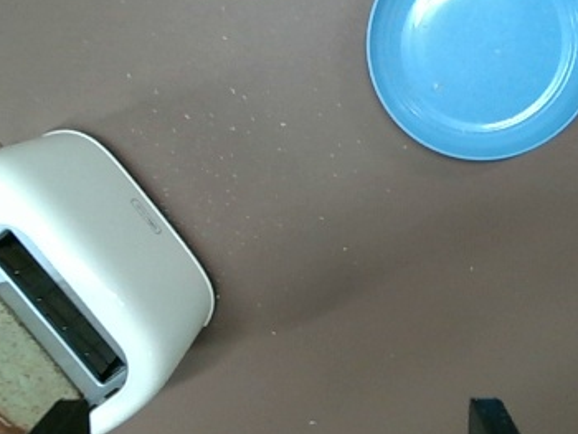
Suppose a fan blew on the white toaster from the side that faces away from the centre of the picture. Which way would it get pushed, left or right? Right.
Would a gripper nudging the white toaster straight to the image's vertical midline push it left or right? Right.
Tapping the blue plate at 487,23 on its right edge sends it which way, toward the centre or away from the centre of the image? Toward the centre.
